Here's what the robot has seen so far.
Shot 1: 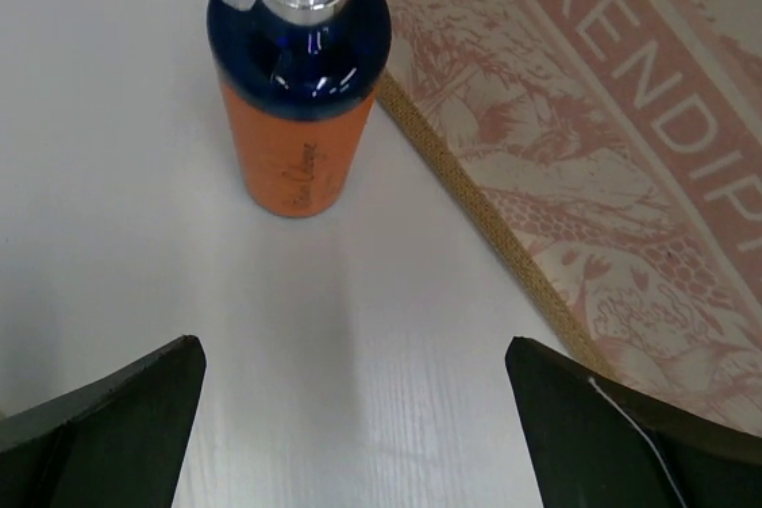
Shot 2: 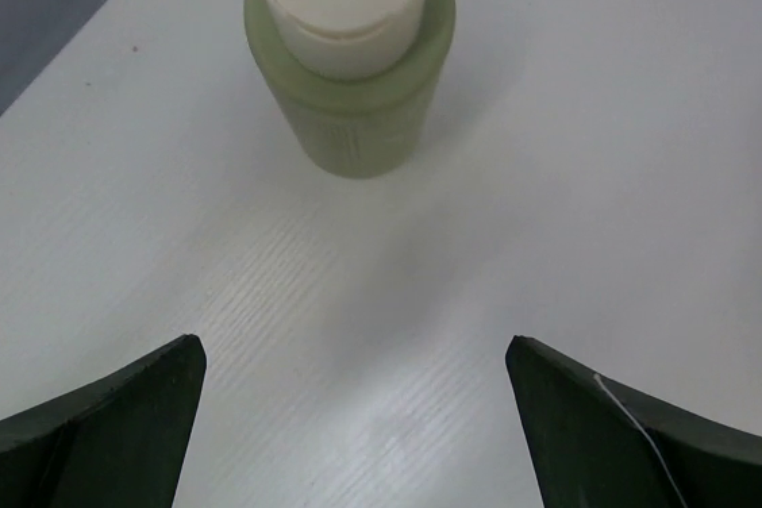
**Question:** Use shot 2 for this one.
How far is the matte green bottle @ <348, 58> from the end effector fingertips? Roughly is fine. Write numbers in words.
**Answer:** three inches

